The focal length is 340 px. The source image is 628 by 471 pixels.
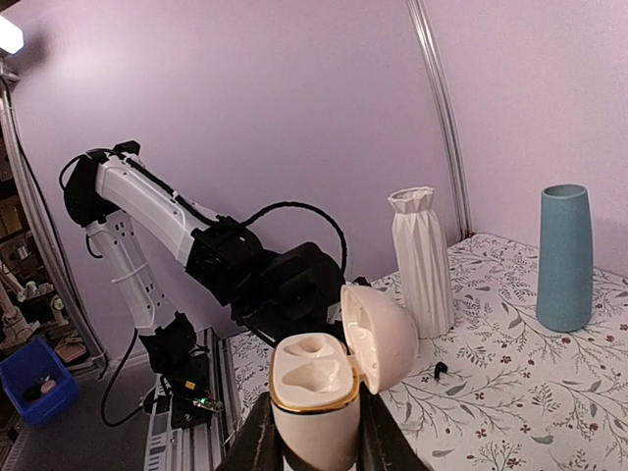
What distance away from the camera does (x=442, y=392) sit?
0.40 m

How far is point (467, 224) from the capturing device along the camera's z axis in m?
0.89

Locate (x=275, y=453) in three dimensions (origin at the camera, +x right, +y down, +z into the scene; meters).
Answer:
(-0.010, 0.055, 0.071)

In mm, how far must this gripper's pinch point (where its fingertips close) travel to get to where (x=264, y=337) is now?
314

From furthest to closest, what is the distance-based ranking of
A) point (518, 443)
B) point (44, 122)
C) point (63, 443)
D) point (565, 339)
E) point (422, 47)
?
point (422, 47), point (44, 122), point (63, 443), point (565, 339), point (518, 443)

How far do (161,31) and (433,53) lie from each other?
2.184 feet

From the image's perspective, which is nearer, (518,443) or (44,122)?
(518,443)

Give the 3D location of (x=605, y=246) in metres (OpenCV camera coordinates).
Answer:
(0.563, 0.024, 0.478)

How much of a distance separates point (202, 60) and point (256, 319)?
0.56 metres

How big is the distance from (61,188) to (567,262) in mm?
939

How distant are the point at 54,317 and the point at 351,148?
1.22 m

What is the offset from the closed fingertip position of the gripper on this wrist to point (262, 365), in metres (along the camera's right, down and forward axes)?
(-0.097, 0.187, 0.480)

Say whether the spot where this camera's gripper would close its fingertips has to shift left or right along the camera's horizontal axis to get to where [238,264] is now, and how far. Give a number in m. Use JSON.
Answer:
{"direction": "left", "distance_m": 0.082}

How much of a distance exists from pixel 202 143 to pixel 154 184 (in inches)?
12.59

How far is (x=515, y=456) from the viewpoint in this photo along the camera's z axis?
26.5cm

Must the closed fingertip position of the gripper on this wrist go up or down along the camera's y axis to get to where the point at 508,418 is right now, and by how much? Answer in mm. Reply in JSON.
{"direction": "down", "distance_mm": 171}

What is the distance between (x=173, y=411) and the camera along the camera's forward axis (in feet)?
1.55

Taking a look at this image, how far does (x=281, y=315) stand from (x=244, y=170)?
42.3cm

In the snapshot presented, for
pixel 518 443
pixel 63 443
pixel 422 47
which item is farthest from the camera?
pixel 422 47

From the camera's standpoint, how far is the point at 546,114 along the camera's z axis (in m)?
0.53

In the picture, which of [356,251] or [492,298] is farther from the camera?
[356,251]

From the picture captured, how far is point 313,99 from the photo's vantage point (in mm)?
715

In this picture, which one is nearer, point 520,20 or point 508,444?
point 508,444

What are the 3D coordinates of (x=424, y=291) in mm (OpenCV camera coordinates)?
(166, 88, 487)

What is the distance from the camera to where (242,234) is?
0.39 metres

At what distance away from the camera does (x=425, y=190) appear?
1.554 ft

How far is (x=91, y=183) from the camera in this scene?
375mm
